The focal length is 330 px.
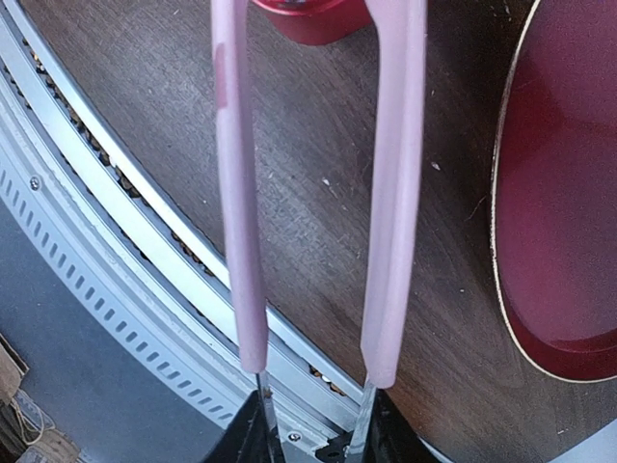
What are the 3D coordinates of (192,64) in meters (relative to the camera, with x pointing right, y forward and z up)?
(-0.061, 0.144, 0.084)

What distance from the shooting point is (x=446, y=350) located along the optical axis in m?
0.191

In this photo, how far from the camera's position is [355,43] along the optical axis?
134 mm

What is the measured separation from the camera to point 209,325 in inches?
7.91

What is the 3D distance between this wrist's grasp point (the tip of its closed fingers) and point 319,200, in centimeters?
10.0

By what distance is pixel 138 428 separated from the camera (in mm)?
266

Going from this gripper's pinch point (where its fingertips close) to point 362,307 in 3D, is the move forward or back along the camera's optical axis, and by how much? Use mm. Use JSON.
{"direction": "forward", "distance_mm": 92}

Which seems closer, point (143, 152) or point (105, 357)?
point (143, 152)

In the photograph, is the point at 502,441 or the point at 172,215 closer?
the point at 172,215

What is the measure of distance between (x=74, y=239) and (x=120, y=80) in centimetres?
11.4

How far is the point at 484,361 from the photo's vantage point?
7.59 inches

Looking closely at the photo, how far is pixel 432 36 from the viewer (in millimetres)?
129

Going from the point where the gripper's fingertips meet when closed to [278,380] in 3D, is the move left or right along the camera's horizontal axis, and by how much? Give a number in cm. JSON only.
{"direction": "left", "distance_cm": 2.6}

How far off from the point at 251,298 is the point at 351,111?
112mm

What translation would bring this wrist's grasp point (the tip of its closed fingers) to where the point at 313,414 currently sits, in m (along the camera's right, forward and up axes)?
(-0.001, 0.132, -0.087)

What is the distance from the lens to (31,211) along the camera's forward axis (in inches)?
7.17

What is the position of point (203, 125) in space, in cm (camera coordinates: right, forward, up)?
(-5.6, 15.5, 5.3)

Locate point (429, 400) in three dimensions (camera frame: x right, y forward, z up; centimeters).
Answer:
(8.6, 21.0, -12.7)

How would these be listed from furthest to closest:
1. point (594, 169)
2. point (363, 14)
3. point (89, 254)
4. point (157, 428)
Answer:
1. point (157, 428)
2. point (89, 254)
3. point (594, 169)
4. point (363, 14)

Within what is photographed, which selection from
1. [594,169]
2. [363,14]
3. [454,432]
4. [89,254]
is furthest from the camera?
[454,432]

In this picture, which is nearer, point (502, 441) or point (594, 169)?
point (594, 169)

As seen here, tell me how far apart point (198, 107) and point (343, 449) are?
0.889 ft

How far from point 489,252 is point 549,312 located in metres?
0.070

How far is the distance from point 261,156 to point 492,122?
117mm

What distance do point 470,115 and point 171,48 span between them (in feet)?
0.510

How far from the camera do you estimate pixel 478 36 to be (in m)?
0.125

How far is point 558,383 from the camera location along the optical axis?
198 mm
